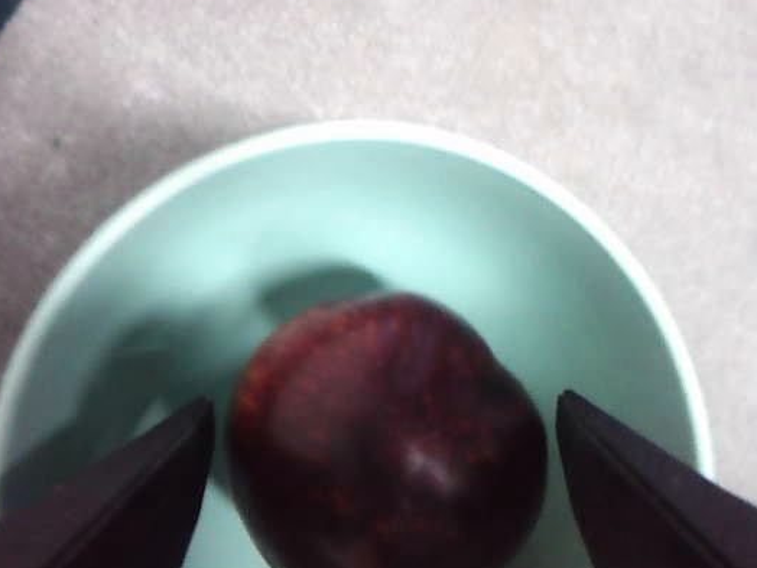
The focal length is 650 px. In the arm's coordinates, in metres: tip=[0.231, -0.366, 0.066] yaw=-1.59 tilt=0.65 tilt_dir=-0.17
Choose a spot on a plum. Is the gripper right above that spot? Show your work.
Plum: at (389, 447)
Going straight down, the gripper lands at: (393, 413)
Offset right in the picture ≈ -0.003 m
Offset up in the picture ≈ -0.006 m
Picture right, in the arm's axes = (cos(yaw), sin(yaw)) = (cos(-1.59), sin(-1.59)) = (-0.019, -1.000)
Picture up, in the arm's axes = (-sin(yaw), cos(yaw)) = (1.000, -0.019)
Move = offset right * picture right + offset up * picture up = -0.003 * (-0.019, -1.000) + (-0.006) * (1.000, -0.019) = (-0.006, 0.003) m
New position = tip + move = (0.231, -0.366) + (-0.006, 0.003) = (0.225, -0.363) m
Length of the move = sqrt((-0.006)^2 + 0.003^2) = 0.007 m
Lined up (within 0.02 m)? 0.007 < 0.02, so yes
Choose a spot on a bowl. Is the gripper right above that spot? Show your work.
Bowl: at (347, 217)
Going straight down, the gripper lands at: (393, 413)
Offset right in the picture ≈ -0.009 m
Offset up in the picture ≈ 0.045 m
Picture right, in the arm's axes = (cos(yaw), sin(yaw)) = (cos(-1.59), sin(-1.59)) = (-0.019, -1.000)
Picture up, in the arm's axes = (-sin(yaw), cos(yaw)) = (1.000, -0.019)
Move = offset right * picture right + offset up * picture up = -0.009 * (-0.019, -1.000) + 0.045 * (1.000, -0.019) = (0.045, 0.008) m
New position = tip + move = (0.231, -0.366) + (0.045, 0.008) = (0.276, -0.358) m
Length of the move = sqrt(0.045^2 + 0.008^2) = 0.046 m
Lined up (within 0.02 m)? 0.046 >= 0.02, so no
